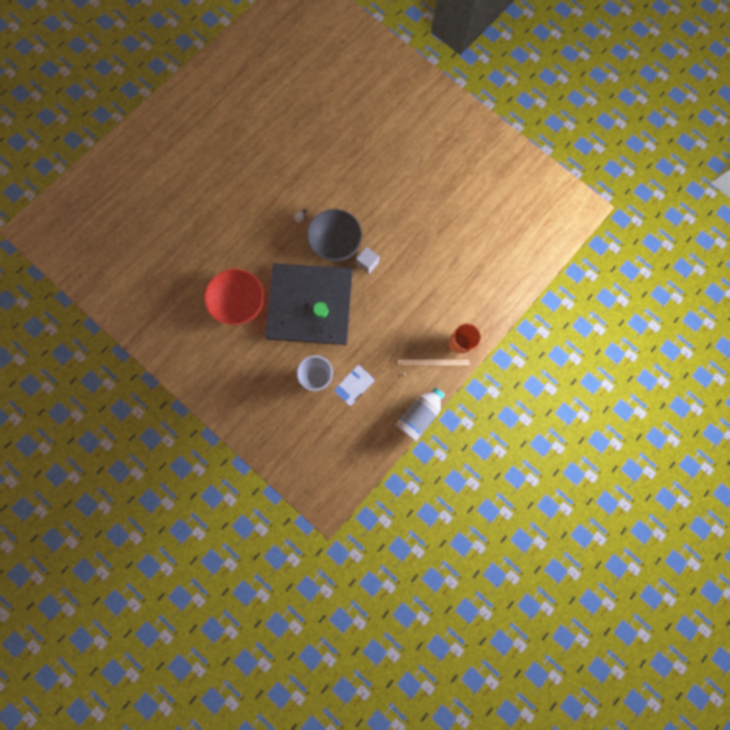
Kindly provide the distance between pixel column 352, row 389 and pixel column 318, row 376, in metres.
0.087 m.

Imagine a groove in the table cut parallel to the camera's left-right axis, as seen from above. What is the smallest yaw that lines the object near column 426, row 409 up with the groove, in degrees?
50°.

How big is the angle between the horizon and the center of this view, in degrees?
81°.

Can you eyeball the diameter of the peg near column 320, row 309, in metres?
0.032 m.

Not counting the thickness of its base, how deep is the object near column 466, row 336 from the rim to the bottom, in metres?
0.077 m.

